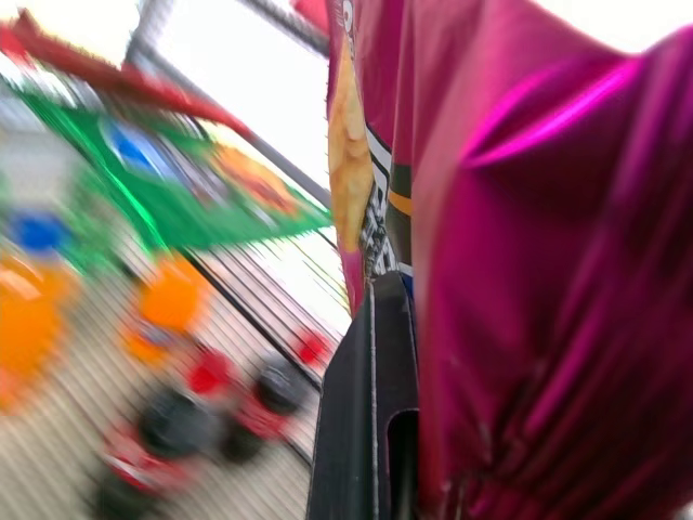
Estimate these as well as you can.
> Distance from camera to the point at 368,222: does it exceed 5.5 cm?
Yes.
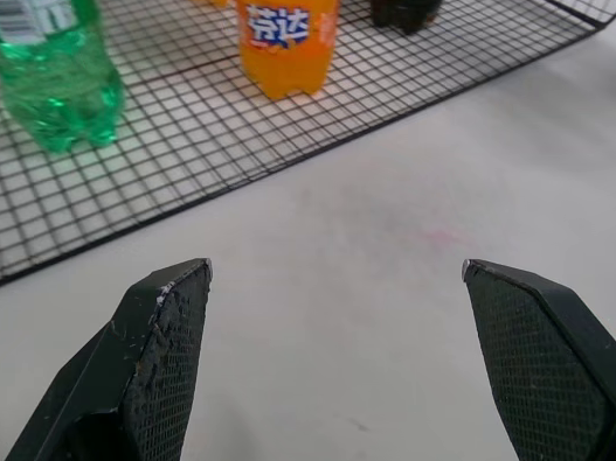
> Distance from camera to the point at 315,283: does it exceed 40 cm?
No.
